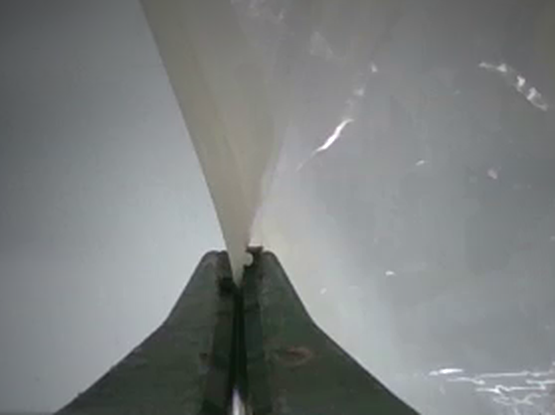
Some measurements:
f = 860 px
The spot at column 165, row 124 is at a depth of 28.5 cm.
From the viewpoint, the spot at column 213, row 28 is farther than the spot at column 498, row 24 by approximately 4.2 cm.
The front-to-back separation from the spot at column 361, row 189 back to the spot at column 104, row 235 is 4.8 cm.
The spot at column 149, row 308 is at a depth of 30.1 cm.
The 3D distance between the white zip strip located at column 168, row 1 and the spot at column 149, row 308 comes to 10.6 cm.
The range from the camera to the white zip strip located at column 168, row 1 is 27.8 cm.
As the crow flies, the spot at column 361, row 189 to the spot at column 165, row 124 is 7.2 cm.
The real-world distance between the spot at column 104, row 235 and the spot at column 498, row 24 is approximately 15.4 cm.
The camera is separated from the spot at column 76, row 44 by 29.9 cm.
